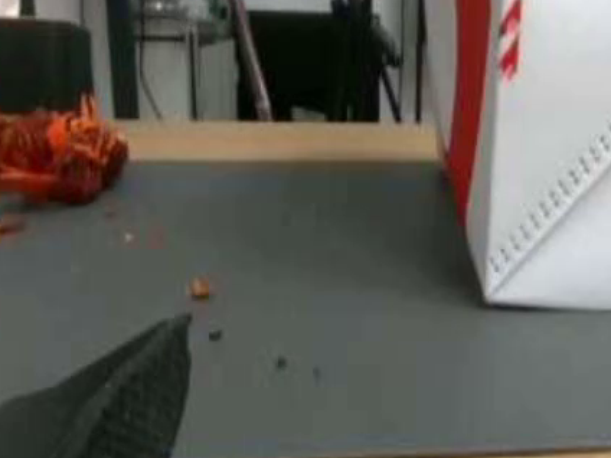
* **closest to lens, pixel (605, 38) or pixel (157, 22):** pixel (605, 38)
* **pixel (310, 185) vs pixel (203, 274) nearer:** pixel (203, 274)
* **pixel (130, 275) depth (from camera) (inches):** 12.2
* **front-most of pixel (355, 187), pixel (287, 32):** pixel (355, 187)
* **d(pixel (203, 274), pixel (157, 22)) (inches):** 65.6
